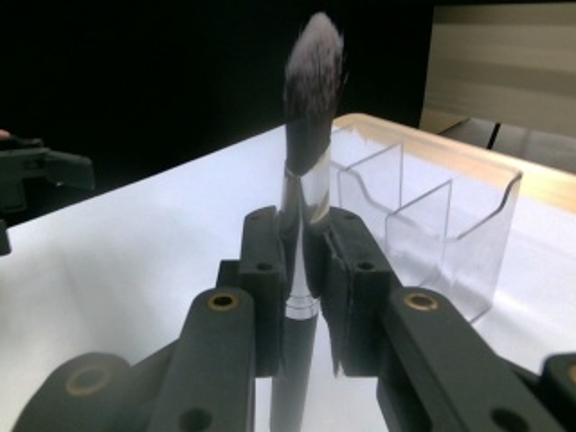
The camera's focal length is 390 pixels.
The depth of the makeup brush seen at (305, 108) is 0.077 meters.
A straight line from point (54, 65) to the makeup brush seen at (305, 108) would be 0.719 meters long.
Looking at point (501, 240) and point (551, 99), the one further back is point (551, 99).
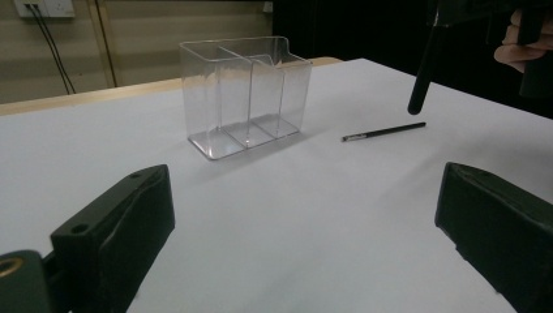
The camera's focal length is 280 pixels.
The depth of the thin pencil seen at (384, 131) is 0.366 meters.
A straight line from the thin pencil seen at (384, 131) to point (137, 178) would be 0.342 meters long.
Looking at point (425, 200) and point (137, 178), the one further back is point (425, 200).
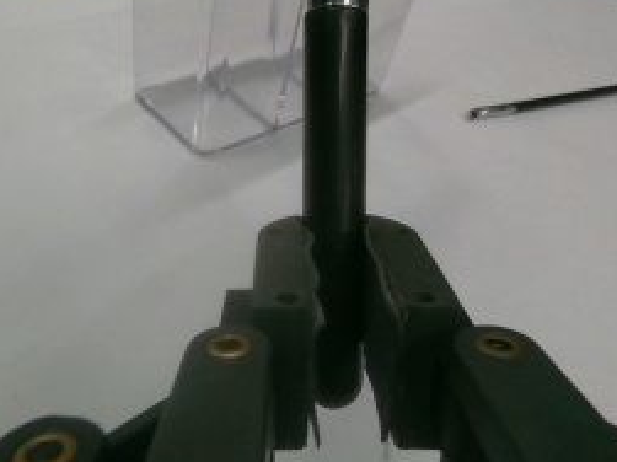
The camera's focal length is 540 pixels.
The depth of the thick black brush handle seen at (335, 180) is 0.083 meters.
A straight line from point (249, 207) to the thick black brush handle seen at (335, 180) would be 0.135 meters long.
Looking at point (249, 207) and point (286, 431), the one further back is point (249, 207).
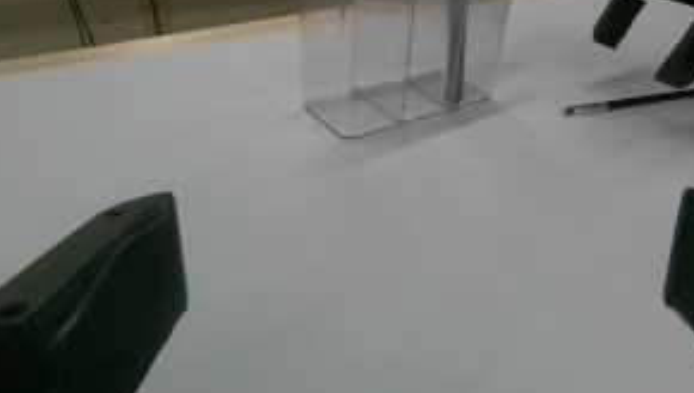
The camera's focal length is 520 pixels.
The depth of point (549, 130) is 0.334 meters.
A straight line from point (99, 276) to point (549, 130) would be 0.318 meters long.
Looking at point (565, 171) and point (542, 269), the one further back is point (565, 171).
